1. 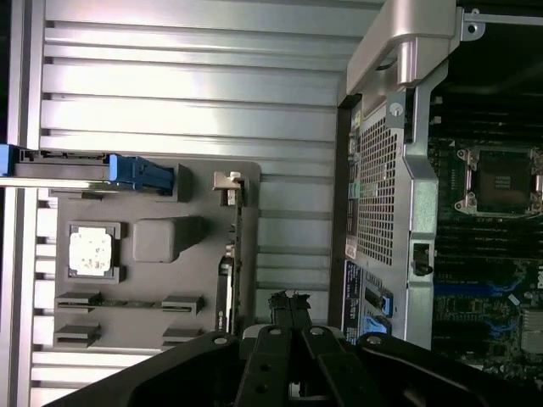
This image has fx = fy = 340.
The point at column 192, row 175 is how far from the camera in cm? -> 36.5cm
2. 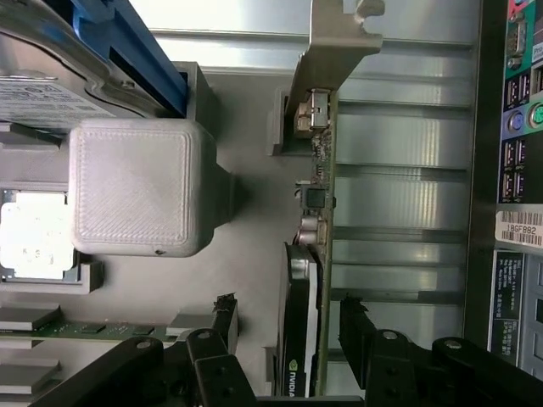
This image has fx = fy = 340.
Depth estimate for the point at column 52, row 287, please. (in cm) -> 19.5cm
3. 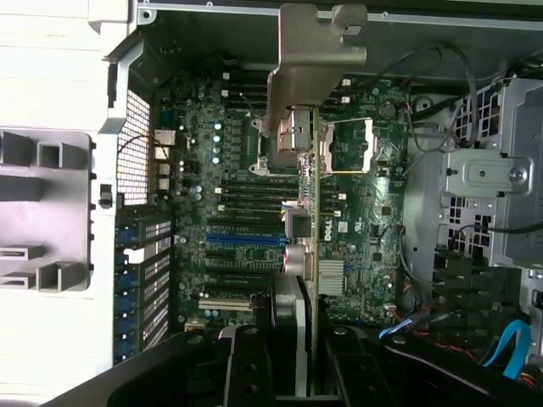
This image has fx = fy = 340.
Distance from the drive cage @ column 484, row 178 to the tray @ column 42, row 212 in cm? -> 52.3cm
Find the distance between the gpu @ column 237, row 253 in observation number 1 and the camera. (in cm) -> 29.7cm
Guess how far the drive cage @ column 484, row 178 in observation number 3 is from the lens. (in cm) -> 33.6cm
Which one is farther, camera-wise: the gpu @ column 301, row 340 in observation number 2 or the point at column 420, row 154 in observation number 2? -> the point at column 420, row 154 in observation number 2
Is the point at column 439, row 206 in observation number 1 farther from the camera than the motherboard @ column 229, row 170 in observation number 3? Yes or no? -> no
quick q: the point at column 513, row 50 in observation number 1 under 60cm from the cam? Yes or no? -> yes
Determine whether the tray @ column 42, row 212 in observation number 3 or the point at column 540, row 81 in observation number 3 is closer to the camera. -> the point at column 540, row 81 in observation number 3
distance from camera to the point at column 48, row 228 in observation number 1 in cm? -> 36.8cm
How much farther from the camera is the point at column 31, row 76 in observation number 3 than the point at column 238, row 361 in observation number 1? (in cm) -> 32.7cm
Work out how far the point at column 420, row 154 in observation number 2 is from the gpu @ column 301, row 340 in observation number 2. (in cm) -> 14.3cm
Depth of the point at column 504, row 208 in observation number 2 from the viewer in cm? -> 19.0cm
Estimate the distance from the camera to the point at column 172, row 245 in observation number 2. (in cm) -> 6.8cm
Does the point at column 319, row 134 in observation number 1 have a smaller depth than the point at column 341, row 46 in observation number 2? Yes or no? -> no
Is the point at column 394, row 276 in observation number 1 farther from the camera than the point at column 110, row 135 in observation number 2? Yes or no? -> yes
